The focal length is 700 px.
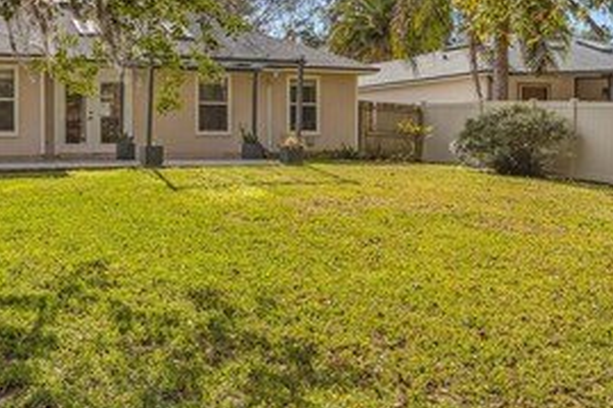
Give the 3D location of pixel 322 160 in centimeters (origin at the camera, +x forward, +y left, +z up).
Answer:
(1751, -30, 109)

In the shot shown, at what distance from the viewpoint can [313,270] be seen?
6.38 m

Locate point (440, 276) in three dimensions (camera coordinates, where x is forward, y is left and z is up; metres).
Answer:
(6.34, -1.07, -0.59)

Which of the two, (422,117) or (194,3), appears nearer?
(194,3)

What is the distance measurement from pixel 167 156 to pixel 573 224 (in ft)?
30.9

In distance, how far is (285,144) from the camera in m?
15.9

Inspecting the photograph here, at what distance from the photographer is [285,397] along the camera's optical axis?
375cm

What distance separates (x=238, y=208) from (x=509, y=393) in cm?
580

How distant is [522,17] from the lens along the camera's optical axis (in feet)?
19.8

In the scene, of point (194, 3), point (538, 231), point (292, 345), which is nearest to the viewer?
point (292, 345)

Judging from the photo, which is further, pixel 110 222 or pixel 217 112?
pixel 217 112

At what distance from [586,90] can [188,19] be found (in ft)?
65.5

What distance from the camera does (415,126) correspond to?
19.2 m

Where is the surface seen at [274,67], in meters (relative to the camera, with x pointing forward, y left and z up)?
(16.87, 0.81, 3.31)

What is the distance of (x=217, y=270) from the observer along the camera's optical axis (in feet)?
20.4

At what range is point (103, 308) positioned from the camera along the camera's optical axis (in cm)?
491

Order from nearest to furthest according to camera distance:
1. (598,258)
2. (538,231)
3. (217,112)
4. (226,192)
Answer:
(598,258) < (538,231) < (226,192) < (217,112)

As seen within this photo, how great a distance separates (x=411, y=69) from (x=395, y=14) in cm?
362

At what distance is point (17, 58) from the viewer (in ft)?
44.7

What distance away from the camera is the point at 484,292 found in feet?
19.5

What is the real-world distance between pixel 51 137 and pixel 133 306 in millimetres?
11156

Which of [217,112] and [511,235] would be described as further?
[217,112]

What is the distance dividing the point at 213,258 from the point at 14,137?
32.2 ft
